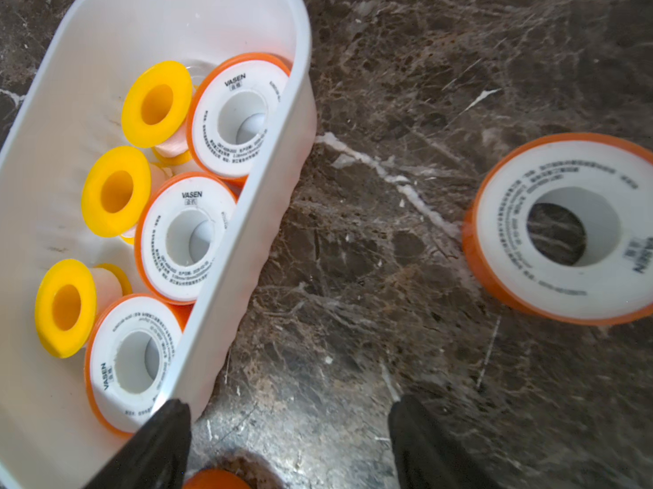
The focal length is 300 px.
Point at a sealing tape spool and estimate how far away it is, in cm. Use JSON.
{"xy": [628, 196], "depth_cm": 11.4}
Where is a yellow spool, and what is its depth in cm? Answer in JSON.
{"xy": [77, 292], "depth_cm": 19.9}
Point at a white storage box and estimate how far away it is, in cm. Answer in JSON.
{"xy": [12, 393], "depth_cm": 16.7}
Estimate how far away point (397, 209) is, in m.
0.16
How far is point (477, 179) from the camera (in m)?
0.15
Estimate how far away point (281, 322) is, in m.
0.17
